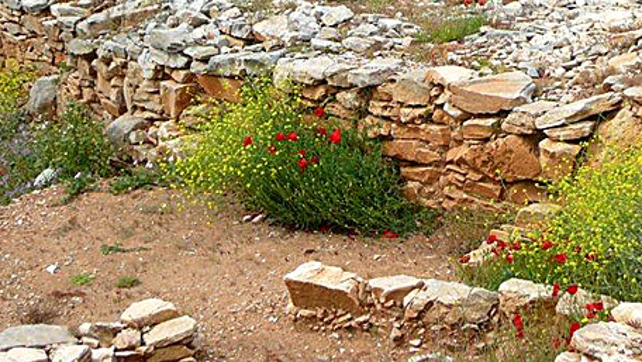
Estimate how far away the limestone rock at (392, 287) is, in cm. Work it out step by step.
Endpoints: (368, 290), (424, 283)
Physical size ≈ 29.7 cm
Apparent size = √((424 - 368)² + (290 - 283)²) = 56 px
Focal length ≈ 930 px
Depth = focal length · physical size / apparent size = 930 · 29.7 / 56 = 493.2 cm
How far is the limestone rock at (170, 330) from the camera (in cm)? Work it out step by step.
Endpoints: (143, 341), (196, 324)
Physical size ≈ 27.6 cm
Apparent size = √((196 - 143)² + (341 - 324)²) = 56 px
Depth = focal length · physical size / apparent size = 930 · 27.6 / 56 = 458.4 cm
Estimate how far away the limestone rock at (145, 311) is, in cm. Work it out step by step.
Endpoints: (120, 321), (174, 305)
Physical size ≈ 28.8 cm
Apparent size = √((174 - 120)² + (321 - 305)²) = 56 px
Depth = focal length · physical size / apparent size = 930 · 28.8 / 56 = 478.3 cm
